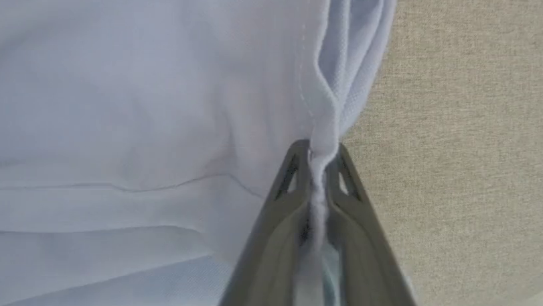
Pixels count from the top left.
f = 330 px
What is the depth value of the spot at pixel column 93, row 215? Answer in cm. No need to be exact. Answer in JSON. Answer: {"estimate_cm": 17}
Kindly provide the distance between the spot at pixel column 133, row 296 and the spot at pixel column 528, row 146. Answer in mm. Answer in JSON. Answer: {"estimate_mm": 244}
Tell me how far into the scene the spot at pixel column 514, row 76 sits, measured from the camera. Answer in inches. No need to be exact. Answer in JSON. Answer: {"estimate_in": 7}
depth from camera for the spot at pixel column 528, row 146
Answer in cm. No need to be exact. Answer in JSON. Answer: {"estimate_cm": 20}
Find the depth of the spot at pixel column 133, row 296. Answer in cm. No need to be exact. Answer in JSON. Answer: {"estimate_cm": 18}
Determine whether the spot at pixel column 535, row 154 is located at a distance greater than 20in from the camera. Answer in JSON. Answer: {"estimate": false}
